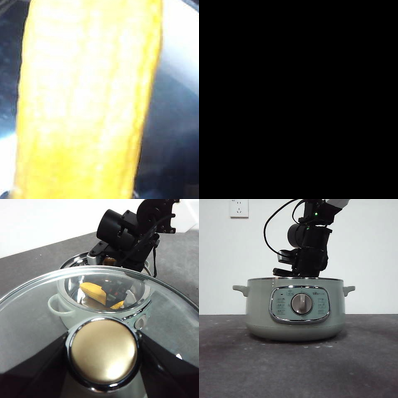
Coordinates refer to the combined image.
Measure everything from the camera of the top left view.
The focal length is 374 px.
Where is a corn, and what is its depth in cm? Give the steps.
Location: (83, 120)
Edges: (16, 121), (142, 133)
Size in pixels = √((142 - 16)² + (133 - 121)²) = 127 px
Real size ≈ 3.5 cm
Depth = focal length × real size / size in pixels = 374 × 3.5 / 127 = 10.3 cm
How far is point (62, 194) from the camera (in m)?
0.102
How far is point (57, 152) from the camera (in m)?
0.102
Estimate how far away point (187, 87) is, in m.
0.167
